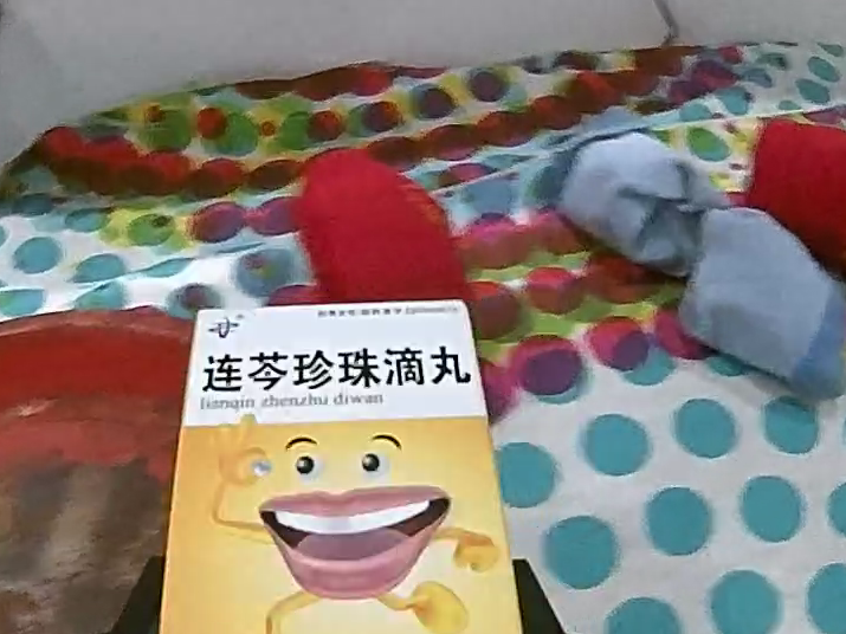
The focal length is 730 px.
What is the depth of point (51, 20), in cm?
32.8
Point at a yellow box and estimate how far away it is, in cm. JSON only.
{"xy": [338, 622], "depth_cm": 9.3}
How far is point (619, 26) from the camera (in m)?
0.362
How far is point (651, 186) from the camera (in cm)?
24.1
